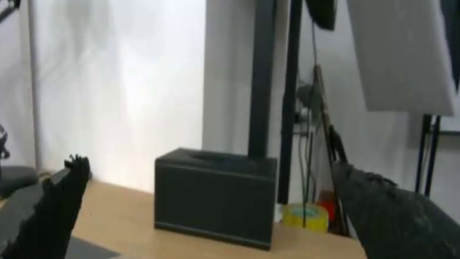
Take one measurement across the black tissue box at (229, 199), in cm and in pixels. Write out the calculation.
Physical size ~ 19.5 cm
Endpoints: (155, 191), (274, 204)
Size in pixels = sqrt((274 - 155)**2 + (204 - 191)**2) = 120 px
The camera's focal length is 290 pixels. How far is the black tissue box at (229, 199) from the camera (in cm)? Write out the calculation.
Depth = focal length * physical size / size in pixels = 290 * 19.5 / 120 = 47.1 cm
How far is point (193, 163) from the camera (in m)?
0.485
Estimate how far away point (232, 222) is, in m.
0.464
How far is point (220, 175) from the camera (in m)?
0.459
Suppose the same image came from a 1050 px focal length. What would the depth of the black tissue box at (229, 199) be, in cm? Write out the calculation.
Depth = focal length * physical size / size in pixels = 1050 * 19.5 / 120 = 170.6 cm
